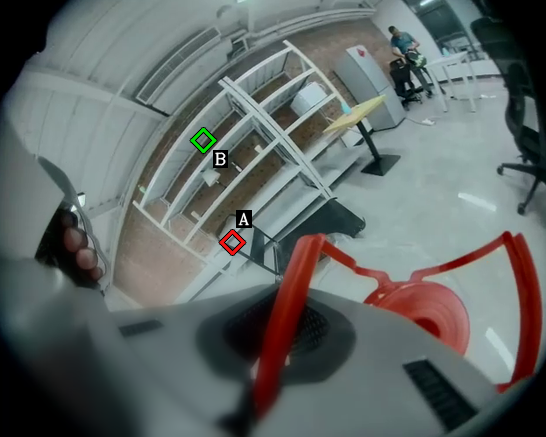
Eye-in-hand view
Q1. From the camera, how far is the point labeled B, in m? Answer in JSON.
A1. {"answer_m": 1.9}

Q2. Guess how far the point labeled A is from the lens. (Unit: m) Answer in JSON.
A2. {"answer_m": 2.7}

